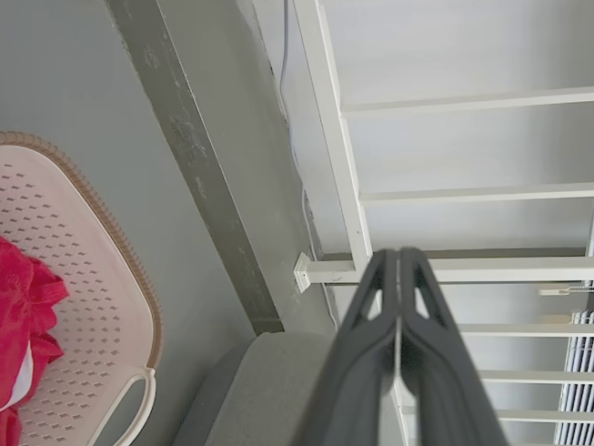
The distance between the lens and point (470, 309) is one hundred fifteen centimetres.
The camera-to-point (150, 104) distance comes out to seventy-four centimetres.
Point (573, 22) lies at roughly eighty centimetres from the camera.
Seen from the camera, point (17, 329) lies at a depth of forty-three centimetres.
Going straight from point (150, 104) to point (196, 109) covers seven centimetres.
